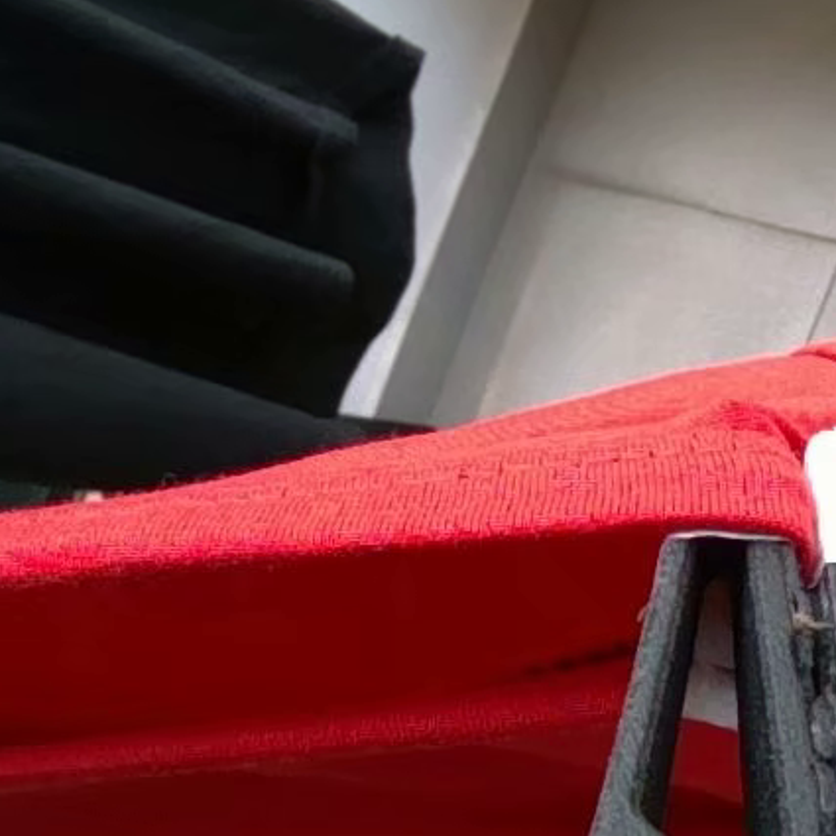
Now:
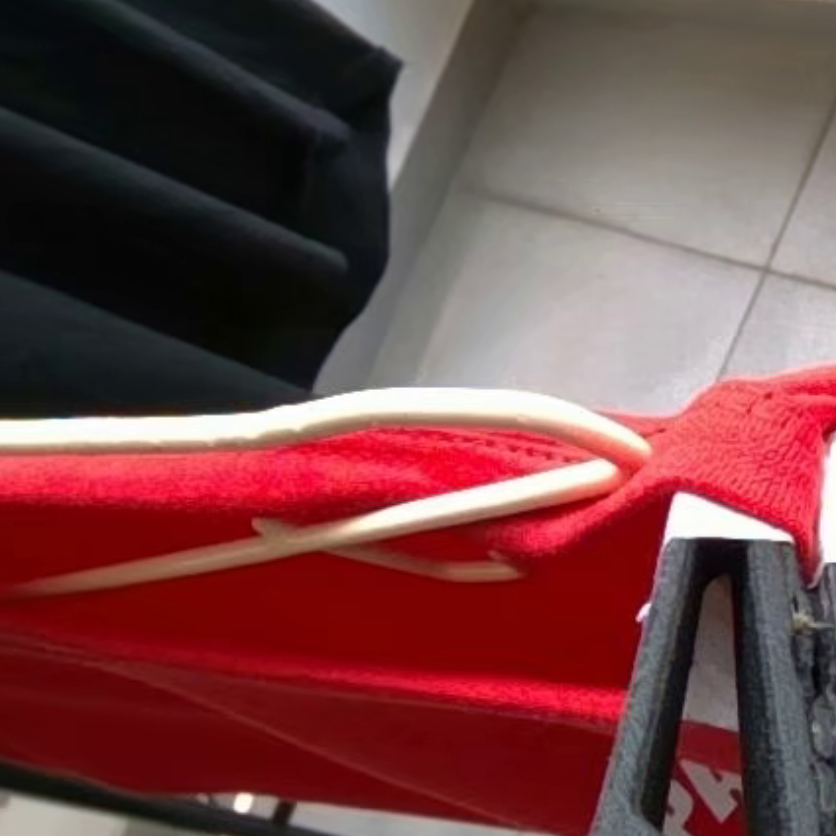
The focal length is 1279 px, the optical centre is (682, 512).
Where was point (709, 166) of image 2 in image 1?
[786, 134]
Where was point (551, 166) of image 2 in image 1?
[627, 143]
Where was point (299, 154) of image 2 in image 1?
[303, 158]
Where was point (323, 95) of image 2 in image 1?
[334, 92]
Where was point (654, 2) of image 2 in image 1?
out of view
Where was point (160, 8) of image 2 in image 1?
[150, 1]
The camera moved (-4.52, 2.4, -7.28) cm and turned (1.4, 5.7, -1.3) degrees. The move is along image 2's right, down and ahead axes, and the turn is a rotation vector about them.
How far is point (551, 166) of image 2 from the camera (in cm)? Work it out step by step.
Match in image 1: (627, 143)
Lens distortion: small
With the camera's turn undone = (627, 143) rotated by (-1.4, -5.7, 1.3) degrees = (507, 171)
Shift in x = 507 - 551 = -44 px
Pixels from centre = 507 - 682 = -175 px
Depth = (focal length * move right - pixels from centre * move ahead) / shift = (1279 * (-4.52) - (-175) * (-7.28)) / (-44) = (-5781.08 - 1274) / (-44) = -7055.08 / (-44) = 160.3 cm
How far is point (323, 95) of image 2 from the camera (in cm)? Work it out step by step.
Match in image 1: (334, 92)
Lens distortion: small
With the camera's turn undone = (334, 92) rotated by (-1.4, -5.7, 1.3) degrees = (206, 104)
Shift in x = 206 - 323 = -117 px
Pixels from centre = 206 - 682 = -476 px
Depth = (focal length * move right - pixels from centre * move ahead) / shift = (1279 * (-4.52) - (-476) * (-7.28)) / (-117) = (-5781.08 - 3465.28) / (-117) = -9246.36 / (-117) = 79.0 cm
